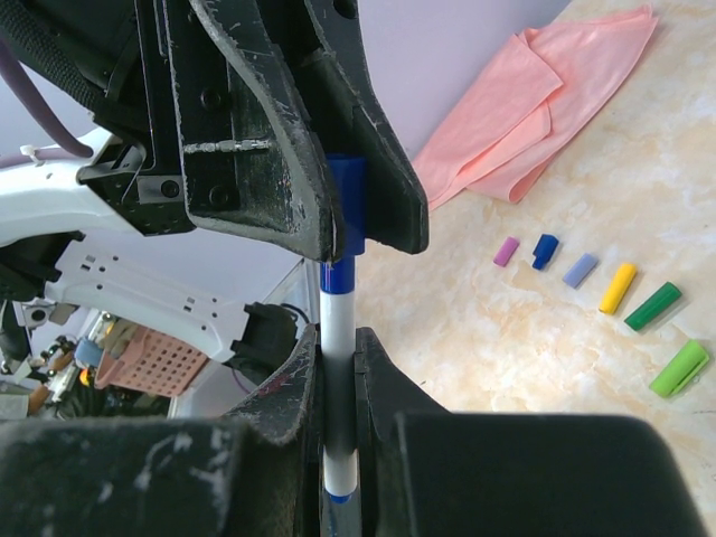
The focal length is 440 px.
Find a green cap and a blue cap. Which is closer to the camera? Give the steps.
Green cap: pixel (667, 295), depth ≈ 30.7 cm
Blue cap: pixel (548, 243), depth ≈ 40.7 cm
Compare the depths: 30.7 < 40.7
Closer to the camera: green cap
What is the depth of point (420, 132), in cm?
73.5
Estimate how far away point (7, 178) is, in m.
0.312
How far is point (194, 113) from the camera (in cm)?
12.5
